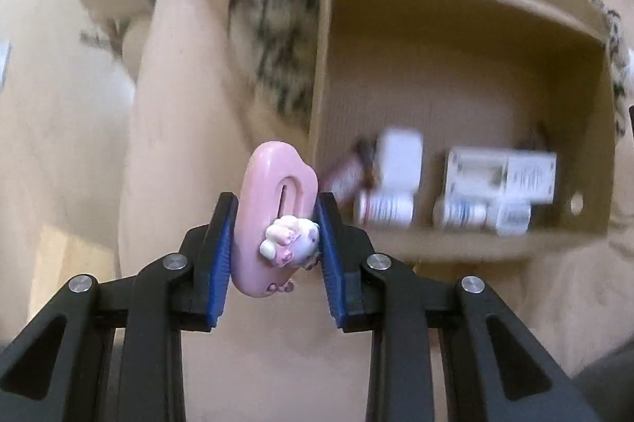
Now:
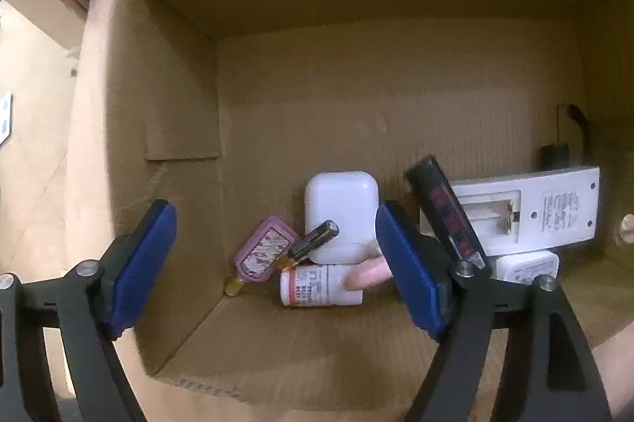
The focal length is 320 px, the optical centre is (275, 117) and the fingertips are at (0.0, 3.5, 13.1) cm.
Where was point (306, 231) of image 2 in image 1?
[378, 168]
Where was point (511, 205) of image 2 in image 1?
[501, 170]
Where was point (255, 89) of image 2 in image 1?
[351, 72]
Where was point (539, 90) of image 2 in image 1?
[520, 107]
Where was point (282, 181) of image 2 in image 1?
[360, 135]
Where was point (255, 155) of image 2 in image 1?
[344, 115]
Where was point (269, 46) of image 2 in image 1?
[363, 46]
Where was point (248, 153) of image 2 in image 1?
[340, 113]
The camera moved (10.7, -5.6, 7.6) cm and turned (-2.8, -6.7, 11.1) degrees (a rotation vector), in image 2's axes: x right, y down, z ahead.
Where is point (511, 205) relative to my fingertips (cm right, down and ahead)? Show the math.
In image 1: (501, 170)
Lens distortion: too large to triangulate
Estimated depth: about 14.0 cm
Right of the camera: about 13.4 cm
Down from the camera: about 5.0 cm
Offset = (right, down, depth) - fingertips = (13.4, 5.0, 14.0) - (0.0, 3.5, 13.1) = (13.4, 1.5, 0.9) cm
Between the fingers? no
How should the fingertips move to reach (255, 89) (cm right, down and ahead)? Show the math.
In image 1: (351, 72)
Lens distortion: small
With the camera's turn undone = (351, 72) rotated by (2.8, 6.7, -11.1) degrees = (380, 36)
Shift in x = 380 - 255 = 125 px
Pixels from centre = 380 - 275 = 105 px
Depth = (focal length * move right - pixels from centre * move ahead) / shift = (320 * 10.7 - 105 * 7.6) / 125 = (3424 - 798) / 125 = 2626 / 125 = 21.0 cm
Right of the camera = (x - centre x) * depth / focal length = (255 - 275) * 21.0 / 320 = -1.3 cm
Down from the camera = (y - centre y) * depth / focal length = (89 - 117) * 21.0 / 320 = -1.8 cm
Offset = (right, down, depth) - fingertips = (-1.3, -1.8, 21.0) - (0.0, 3.5, 13.1) = (-1.3, -5.3, 7.9) cm
Between the fingers? no
